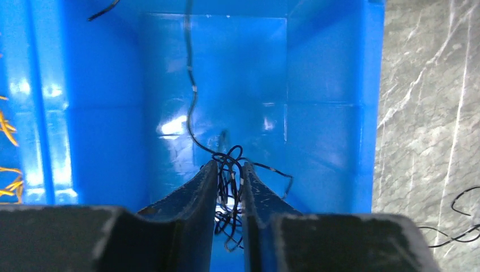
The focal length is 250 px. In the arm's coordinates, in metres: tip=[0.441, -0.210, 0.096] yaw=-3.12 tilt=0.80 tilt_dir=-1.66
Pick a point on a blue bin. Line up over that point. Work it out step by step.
Blue bin: pixel (322, 113)
Going straight down, the gripper lands at: (223, 149)
Offset right in the image: about 0.059 m
Offset up in the image: about 0.033 m
Image right, in the arm's axes = (cos(yaw), sin(yaw)) = (cos(-3.12), sin(-3.12)) = (-1.000, -0.022)
Image up, in the arm's axes = (-sin(yaw), cos(yaw)) = (0.022, -1.000)
Move = offset right * image right + offset up * image up = 0.059 * (-1.000, -0.022) + 0.033 * (0.022, -1.000) = (-0.058, -0.034) m
New position = tip + move = (0.441, -0.210) + (-0.058, -0.034) = (0.383, -0.244) m
Distance to move = sqrt((-0.058)^2 + (-0.034)^2) = 0.067 m
Already lined up (within 0.02 m)? 0.067 >= 0.02, so no
